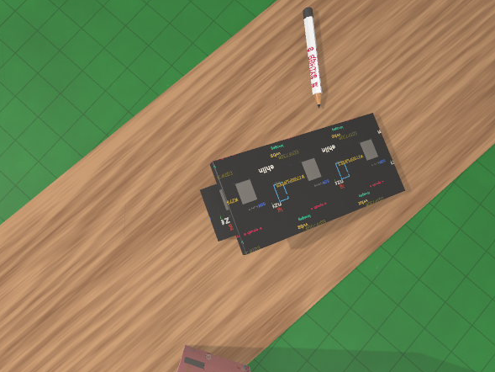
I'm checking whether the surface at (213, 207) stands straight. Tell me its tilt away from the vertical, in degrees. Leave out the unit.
90
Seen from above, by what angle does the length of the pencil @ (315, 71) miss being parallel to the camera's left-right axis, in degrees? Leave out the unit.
85
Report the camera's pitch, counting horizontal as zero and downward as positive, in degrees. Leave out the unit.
82
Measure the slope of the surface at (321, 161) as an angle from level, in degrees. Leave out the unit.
15
